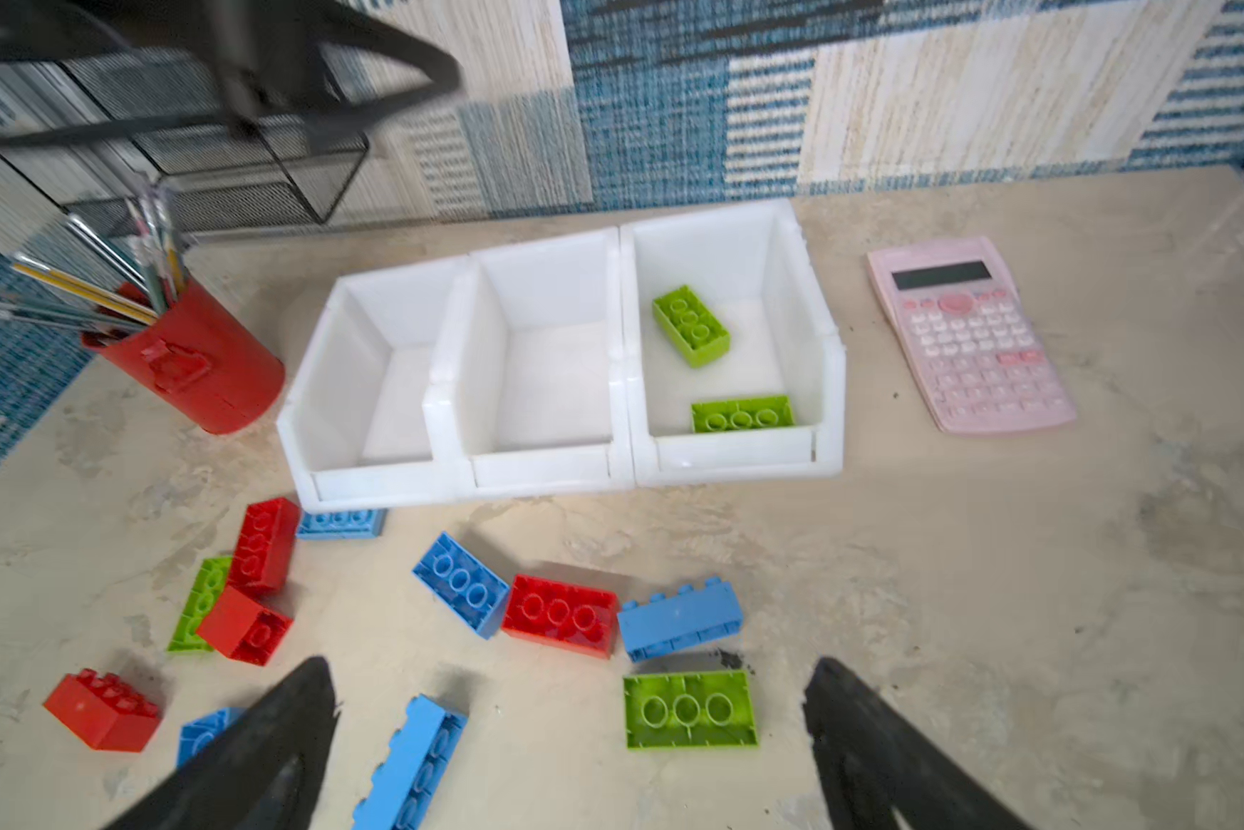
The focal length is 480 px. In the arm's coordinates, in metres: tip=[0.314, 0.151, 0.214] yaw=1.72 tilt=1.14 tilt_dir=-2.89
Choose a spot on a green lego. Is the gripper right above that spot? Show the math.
Green lego: at (690, 708)
Going straight down, the gripper lands at: (655, 774)
Offset right in the picture ≈ 0.022 m
Offset up in the picture ≈ 0.025 m
Picture right, in the arm's axes = (cos(yaw), sin(yaw)) = (cos(1.72), sin(1.72)) = (-0.149, 0.989)
Picture up, in the arm's axes = (-sin(yaw), cos(yaw)) = (-0.989, -0.149)
Move = offset right * picture right + offset up * picture up = 0.022 * (-0.149, 0.989) + 0.025 * (-0.989, -0.149) = (-0.028, 0.018) m
New position = tip + move = (0.314, 0.151) + (-0.028, 0.018) = (0.286, 0.169) m
Length of the move = sqrt((-0.028)^2 + 0.018^2) = 0.033 m
Lined up (within 0.02 m)? 0.033 >= 0.02, so no
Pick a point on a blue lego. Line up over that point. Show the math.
Blue lego: at (387, 818)
Going straight down, the gripper lands at: (655, 774)
Offset right in the picture ≈ -0.130 m
Offset up in the picture ≈ -0.015 m
Picture right, in the arm's axes = (cos(yaw), sin(yaw)) = (cos(1.72), sin(1.72)) = (-0.149, 0.989)
Picture up, in the arm's axes = (-sin(yaw), cos(yaw)) = (-0.989, -0.149)
Move = offset right * picture right + offset up * picture up = -0.130 * (-0.149, 0.989) + (-0.015) * (-0.989, -0.149) = (0.034, -0.126) m
New position = tip + move = (0.314, 0.151) + (0.034, -0.126) = (0.348, 0.025) m
Length of the move = sqrt(0.034^2 + (-0.126)^2) = 0.131 m
Lined up already (within 0.02 m)? 0.131 >= 0.02, so no
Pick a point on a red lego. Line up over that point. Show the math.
Red lego: at (97, 705)
Going straight down, the gripper lands at: (655, 774)
Offset right in the picture ≈ -0.342 m
Offset up in the picture ≈ 0.039 m
Picture right, in the arm's axes = (cos(yaw), sin(yaw)) = (cos(1.72), sin(1.72)) = (-0.149, 0.989)
Picture up, in the arm's axes = (-sin(yaw), cos(yaw)) = (-0.989, -0.149)
Move = offset right * picture right + offset up * picture up = -0.342 * (-0.149, 0.989) + 0.039 * (-0.989, -0.149) = (0.012, -0.344) m
New position = tip + move = (0.314, 0.151) + (0.012, -0.344) = (0.326, -0.193) m
Length of the move = sqrt(0.012^2 + (-0.344)^2) = 0.344 m
Lined up already (within 0.02 m)? 0.344 >= 0.02, so no
